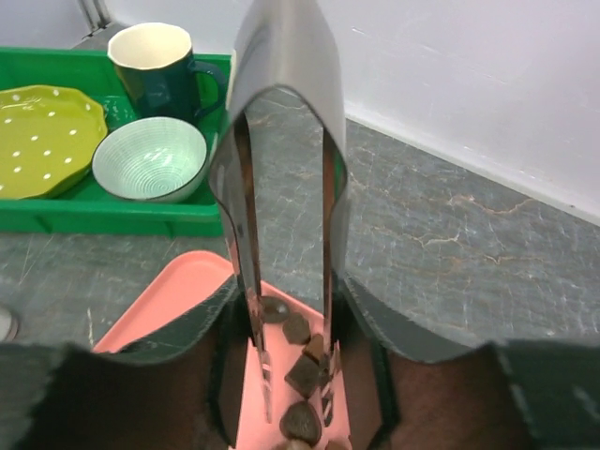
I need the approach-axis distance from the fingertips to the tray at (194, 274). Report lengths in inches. 4.5 inches.
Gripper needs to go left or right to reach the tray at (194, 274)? That's left.
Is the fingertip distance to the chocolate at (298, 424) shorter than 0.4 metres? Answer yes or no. yes
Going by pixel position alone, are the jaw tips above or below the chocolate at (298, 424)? In the photo, the jaw tips are above the chocolate at (298, 424).
